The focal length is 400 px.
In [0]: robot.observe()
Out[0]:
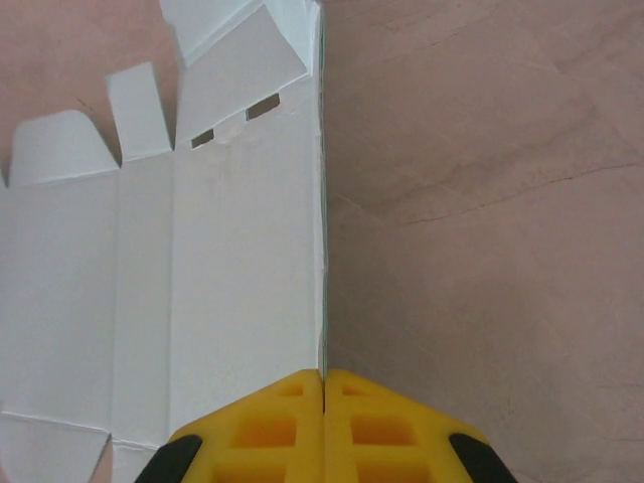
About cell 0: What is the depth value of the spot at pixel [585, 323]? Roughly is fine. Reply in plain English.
Close to 133 millimeters.
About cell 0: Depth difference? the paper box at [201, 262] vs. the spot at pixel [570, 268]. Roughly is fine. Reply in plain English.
Looks like 41 millimeters.
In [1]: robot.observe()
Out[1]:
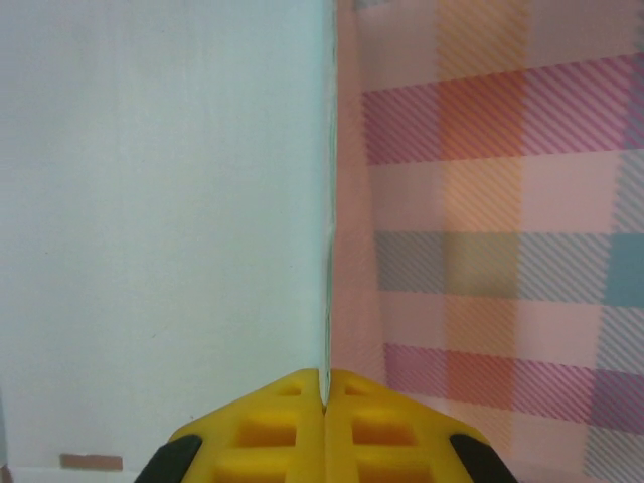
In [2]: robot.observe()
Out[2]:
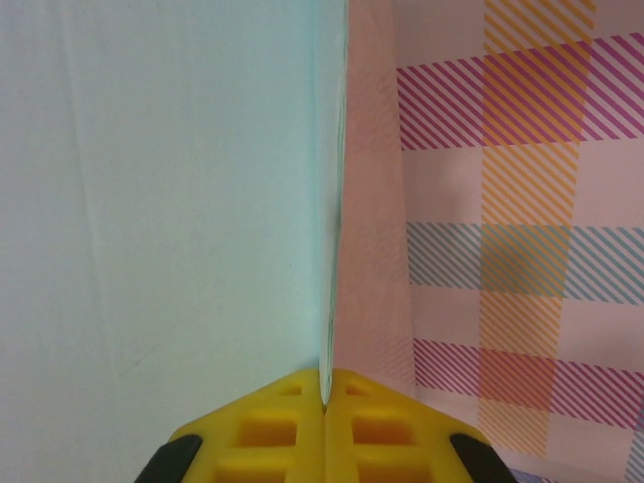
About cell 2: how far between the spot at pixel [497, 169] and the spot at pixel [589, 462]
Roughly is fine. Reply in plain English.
416 millimeters or so.
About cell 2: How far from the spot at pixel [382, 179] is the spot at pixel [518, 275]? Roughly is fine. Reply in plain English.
Somewhere around 211 millimeters.
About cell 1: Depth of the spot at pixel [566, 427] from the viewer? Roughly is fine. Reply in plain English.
Somewhere near 518 millimeters.
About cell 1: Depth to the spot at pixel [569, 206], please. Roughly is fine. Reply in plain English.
Roughly 424 millimeters.
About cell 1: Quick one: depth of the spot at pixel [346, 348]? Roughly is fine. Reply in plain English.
Looks like 414 millimeters.
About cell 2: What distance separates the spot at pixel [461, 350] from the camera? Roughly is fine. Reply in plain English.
Around 527 millimeters.
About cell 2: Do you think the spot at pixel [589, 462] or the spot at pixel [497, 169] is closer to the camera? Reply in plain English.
The spot at pixel [497, 169] is nearer the lens.
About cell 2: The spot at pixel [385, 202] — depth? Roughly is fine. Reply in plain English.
About 384 millimeters from the camera.
